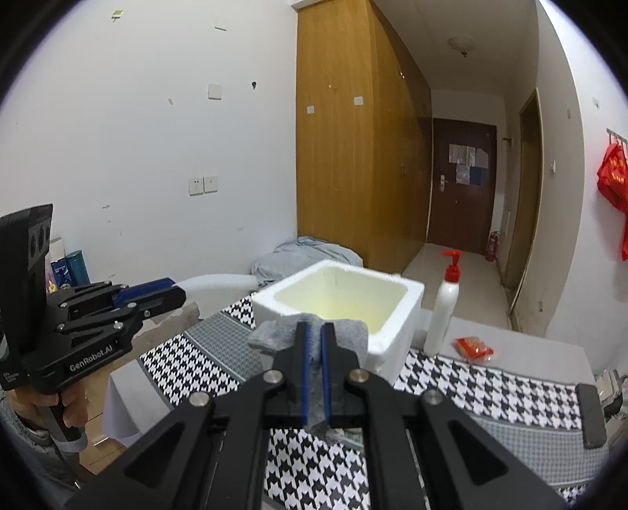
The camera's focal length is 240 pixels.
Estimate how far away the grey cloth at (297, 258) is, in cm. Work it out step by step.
Real span ≈ 62.7 cm
Edge pixels: (251, 268), (347, 248)
Span in the image = √((347 - 251)² + (268 - 248)²) = 98 px
Distance = focal length · real span / span in the image = 240 · 62.7 / 98 = 153.6 cm
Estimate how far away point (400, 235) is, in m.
2.14
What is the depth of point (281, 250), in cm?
164.3
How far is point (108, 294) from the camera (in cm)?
14.4
